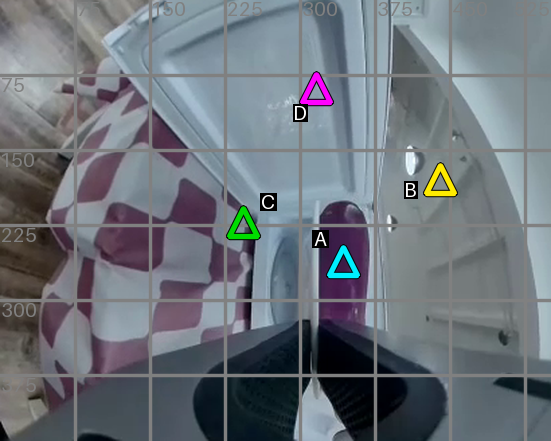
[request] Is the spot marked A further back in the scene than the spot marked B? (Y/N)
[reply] N
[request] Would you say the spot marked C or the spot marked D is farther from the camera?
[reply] The spot marked C is the farther one.
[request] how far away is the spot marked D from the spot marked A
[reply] Around 157 millimeters, point to point.
